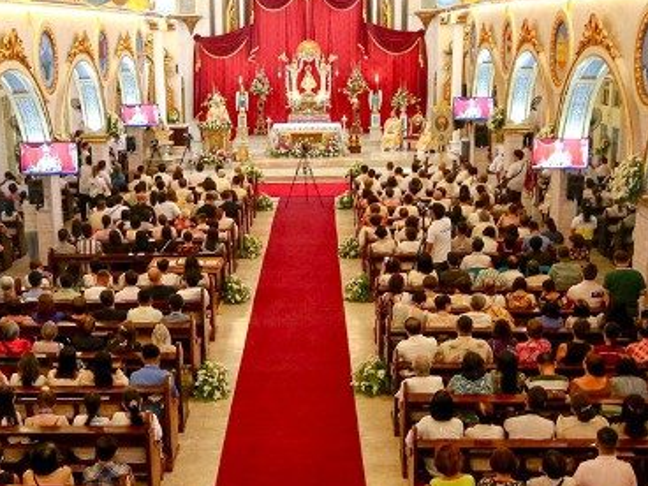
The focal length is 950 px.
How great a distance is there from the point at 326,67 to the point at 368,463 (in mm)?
25271

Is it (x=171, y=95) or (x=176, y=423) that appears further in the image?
(x=171, y=95)

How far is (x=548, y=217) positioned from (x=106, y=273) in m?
7.63

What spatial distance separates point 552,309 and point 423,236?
12.6 ft

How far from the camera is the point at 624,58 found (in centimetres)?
1477

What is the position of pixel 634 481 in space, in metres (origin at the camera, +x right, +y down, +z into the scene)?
(2.17, 1.67, 6.75)

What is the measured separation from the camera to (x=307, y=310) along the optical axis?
14.0m

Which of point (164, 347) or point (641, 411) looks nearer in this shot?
point (641, 411)

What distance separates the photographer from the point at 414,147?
30351mm

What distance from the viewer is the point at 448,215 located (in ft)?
50.9

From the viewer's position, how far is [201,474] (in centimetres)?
885

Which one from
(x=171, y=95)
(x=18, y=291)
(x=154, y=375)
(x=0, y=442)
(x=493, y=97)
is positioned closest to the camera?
(x=0, y=442)

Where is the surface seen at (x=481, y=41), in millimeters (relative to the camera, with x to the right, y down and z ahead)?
(4088, -5245, 24801)

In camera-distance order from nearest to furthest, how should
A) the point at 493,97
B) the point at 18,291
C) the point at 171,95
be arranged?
the point at 18,291, the point at 493,97, the point at 171,95

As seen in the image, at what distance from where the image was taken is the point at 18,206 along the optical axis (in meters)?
18.7

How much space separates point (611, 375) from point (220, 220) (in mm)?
8566

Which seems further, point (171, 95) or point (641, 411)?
point (171, 95)

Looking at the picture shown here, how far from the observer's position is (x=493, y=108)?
23.1 meters

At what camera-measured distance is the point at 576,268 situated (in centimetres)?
1269

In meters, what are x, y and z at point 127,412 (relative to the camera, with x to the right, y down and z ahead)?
(-1.68, 1.45, 8.06)

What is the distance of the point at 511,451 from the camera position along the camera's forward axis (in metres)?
7.00

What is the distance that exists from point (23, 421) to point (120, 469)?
5.06 ft

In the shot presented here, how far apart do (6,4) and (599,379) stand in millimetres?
11727
